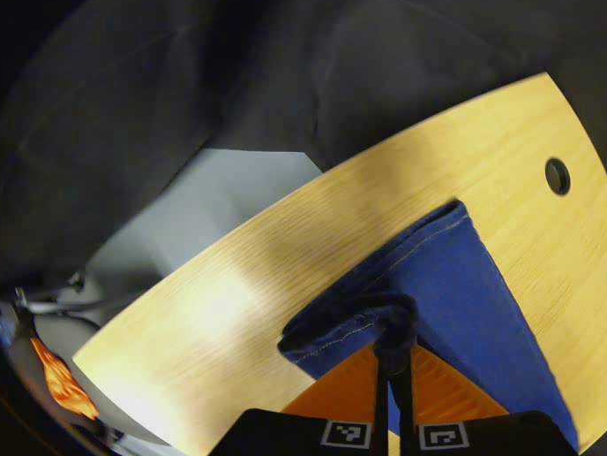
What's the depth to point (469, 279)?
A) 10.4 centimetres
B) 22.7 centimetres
B) 22.7 centimetres
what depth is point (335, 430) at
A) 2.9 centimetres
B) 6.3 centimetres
B) 6.3 centimetres
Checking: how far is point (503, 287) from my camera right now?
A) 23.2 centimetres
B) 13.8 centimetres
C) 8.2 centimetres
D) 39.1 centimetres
A) 23.2 centimetres
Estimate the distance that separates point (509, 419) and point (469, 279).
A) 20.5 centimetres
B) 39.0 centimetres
A) 20.5 centimetres
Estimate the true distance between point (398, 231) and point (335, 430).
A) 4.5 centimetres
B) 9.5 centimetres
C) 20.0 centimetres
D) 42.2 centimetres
C) 20.0 centimetres
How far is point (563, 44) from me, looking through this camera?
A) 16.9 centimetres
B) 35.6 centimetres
A) 16.9 centimetres
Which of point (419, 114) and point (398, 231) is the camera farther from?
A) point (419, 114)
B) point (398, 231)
A) point (419, 114)
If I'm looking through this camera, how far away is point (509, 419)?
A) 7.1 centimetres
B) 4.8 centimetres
B) 4.8 centimetres
